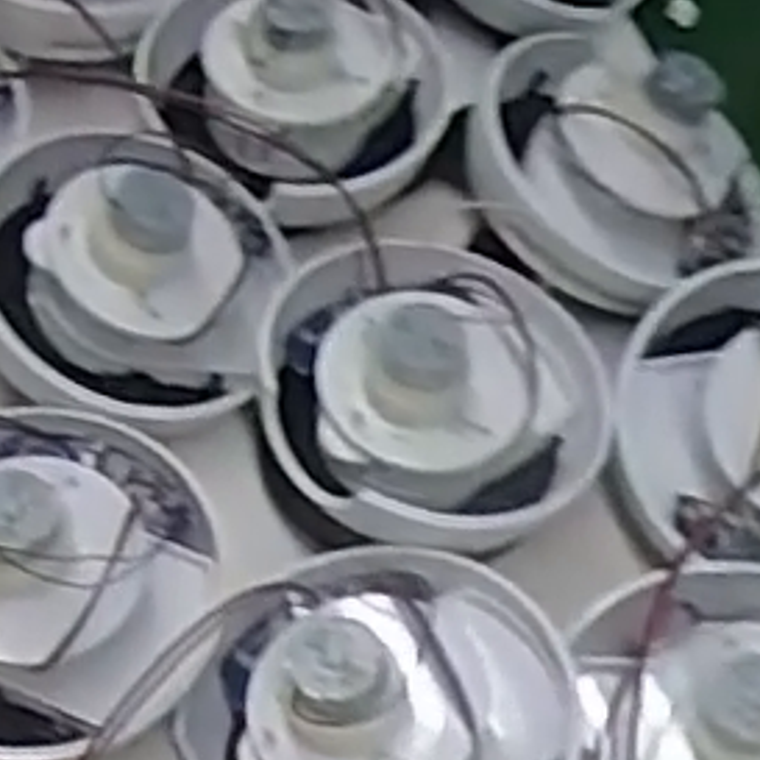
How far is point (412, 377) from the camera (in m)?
0.449
